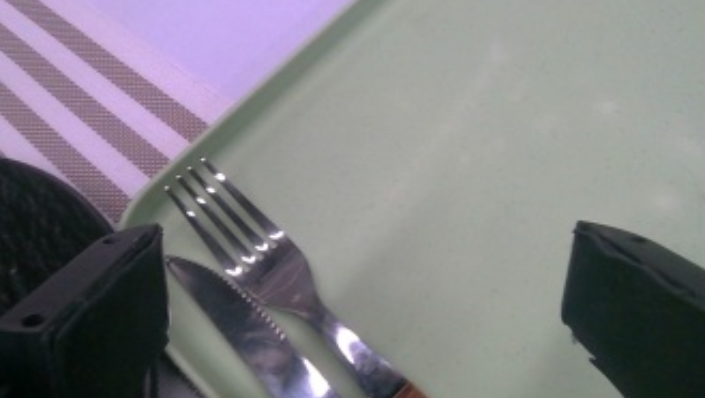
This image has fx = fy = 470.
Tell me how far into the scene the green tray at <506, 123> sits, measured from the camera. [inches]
7.5 in
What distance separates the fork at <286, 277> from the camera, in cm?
16.4 cm
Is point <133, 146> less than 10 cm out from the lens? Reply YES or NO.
NO
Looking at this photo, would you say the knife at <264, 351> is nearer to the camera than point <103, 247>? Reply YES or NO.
NO
